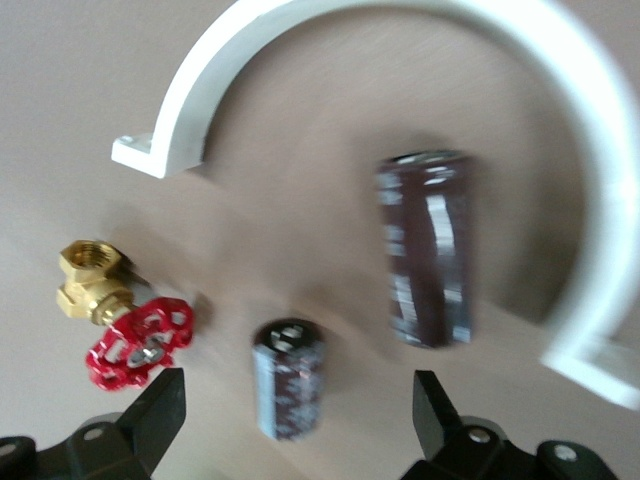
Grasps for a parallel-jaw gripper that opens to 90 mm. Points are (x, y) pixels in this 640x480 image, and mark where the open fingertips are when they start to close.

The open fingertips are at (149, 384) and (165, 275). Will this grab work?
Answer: Yes

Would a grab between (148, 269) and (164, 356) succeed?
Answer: No

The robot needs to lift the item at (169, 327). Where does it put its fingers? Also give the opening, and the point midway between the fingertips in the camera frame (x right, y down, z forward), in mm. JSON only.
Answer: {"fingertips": [[117, 280], [185, 384]], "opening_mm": 61, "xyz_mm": [-83, 44, 188]}

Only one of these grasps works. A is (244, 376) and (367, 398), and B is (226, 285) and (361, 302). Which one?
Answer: A

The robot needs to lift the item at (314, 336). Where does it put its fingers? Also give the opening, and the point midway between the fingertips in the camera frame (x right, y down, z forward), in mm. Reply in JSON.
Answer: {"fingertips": [[237, 365], [373, 383]], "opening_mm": 69, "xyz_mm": [-10, 61, 181]}

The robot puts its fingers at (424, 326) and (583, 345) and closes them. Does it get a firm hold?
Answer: No

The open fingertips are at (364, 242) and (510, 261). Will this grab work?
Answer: Yes

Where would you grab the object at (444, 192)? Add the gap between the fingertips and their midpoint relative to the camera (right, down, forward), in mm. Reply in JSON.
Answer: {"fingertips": [[369, 241], [507, 237]], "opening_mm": 47, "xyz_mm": [39, -2, 137]}

